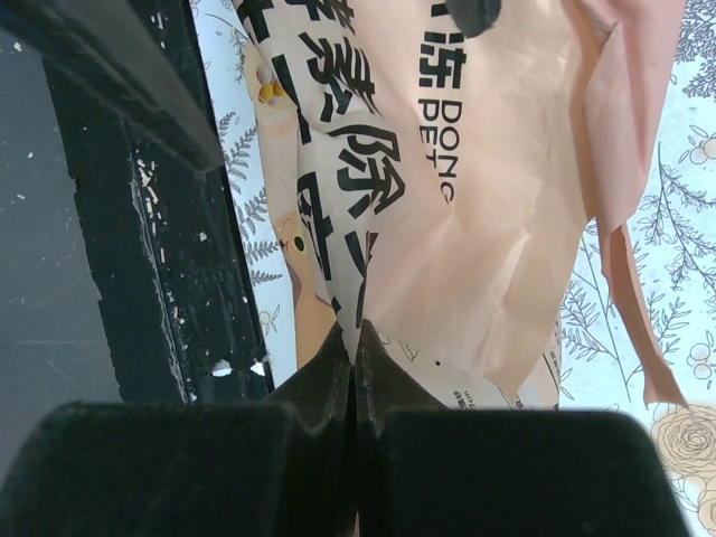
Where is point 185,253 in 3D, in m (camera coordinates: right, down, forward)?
(-0.119, -0.014, 0.302)

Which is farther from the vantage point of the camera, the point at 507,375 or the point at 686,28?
the point at 686,28

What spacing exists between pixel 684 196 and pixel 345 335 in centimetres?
21.5

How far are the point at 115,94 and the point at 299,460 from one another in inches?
2.77

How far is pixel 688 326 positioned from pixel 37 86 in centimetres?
45.4

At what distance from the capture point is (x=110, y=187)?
312 millimetres

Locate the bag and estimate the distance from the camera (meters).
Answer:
(448,168), 0.138 meters

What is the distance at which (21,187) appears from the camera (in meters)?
0.331

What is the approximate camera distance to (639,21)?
10.2cm

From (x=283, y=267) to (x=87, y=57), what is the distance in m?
0.214

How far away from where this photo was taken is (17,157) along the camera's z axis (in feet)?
1.085

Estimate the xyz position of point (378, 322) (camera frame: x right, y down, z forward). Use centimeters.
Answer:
(0.7, 1.6, 14.6)

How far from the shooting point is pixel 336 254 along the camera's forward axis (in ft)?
0.348

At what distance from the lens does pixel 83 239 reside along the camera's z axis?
0.320 metres

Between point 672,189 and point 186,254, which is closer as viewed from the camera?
point 672,189

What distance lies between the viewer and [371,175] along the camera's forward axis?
0.108 m

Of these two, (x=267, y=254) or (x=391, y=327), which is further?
(x=267, y=254)

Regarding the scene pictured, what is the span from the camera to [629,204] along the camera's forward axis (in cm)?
11.6
